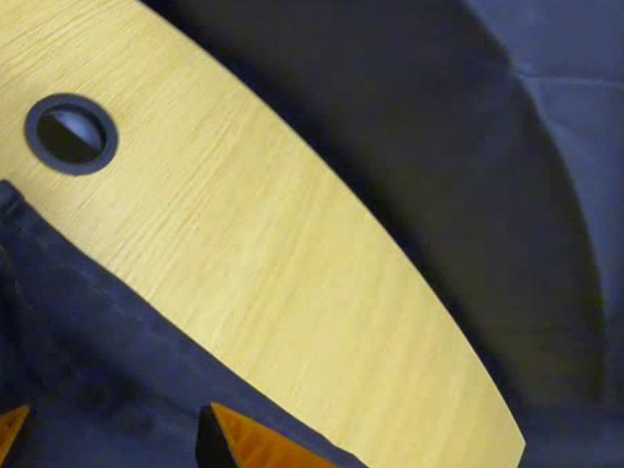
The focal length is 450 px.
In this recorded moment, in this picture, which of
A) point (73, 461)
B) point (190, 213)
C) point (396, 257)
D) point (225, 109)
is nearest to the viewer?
point (73, 461)

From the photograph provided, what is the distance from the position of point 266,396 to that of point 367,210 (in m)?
0.270

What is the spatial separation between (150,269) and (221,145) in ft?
0.521

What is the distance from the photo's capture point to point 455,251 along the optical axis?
517 mm

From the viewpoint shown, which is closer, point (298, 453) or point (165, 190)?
point (298, 453)

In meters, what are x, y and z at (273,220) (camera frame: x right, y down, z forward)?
(-0.035, -0.014, 0.401)

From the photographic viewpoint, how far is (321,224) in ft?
1.473

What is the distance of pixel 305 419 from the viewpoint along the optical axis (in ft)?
1.155

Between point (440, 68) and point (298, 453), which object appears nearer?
point (298, 453)

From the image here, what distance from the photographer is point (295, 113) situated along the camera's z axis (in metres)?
0.422

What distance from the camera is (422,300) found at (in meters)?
0.565

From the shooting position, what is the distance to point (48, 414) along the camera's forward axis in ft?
0.648

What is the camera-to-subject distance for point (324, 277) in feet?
1.409

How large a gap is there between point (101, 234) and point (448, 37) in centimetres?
31.4

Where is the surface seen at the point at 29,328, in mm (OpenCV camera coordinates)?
(-157, 64, 205)

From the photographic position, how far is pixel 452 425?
22.26 inches

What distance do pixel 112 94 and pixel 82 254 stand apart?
166 mm

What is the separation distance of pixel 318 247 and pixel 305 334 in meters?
0.100

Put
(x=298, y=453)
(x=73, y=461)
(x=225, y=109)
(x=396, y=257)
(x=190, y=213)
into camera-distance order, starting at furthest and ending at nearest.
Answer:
(x=396, y=257)
(x=225, y=109)
(x=190, y=213)
(x=73, y=461)
(x=298, y=453)

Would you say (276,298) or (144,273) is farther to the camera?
(276,298)

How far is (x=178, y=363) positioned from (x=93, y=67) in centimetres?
28.2

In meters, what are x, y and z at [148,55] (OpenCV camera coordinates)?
(-0.140, -0.195, 0.361)

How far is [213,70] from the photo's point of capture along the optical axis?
0.412 meters
